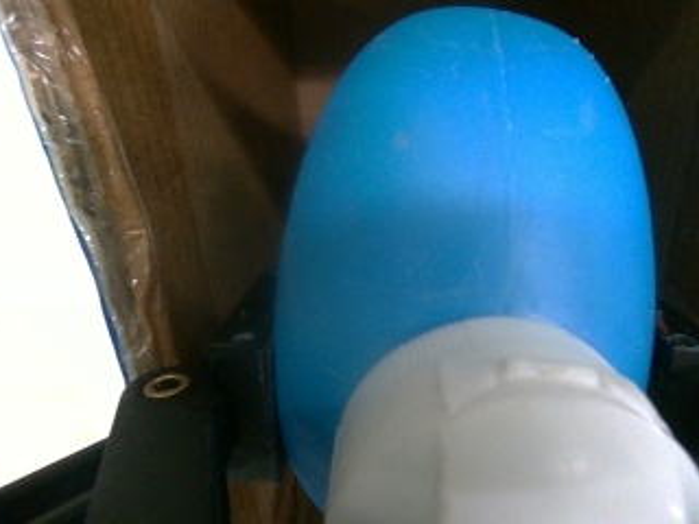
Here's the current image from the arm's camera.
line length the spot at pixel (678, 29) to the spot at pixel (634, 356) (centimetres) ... 6.4
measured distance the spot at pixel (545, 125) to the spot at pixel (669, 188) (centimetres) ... 3.6
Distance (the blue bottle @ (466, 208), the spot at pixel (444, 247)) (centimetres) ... 0.6
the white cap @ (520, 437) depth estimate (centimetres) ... 4.9
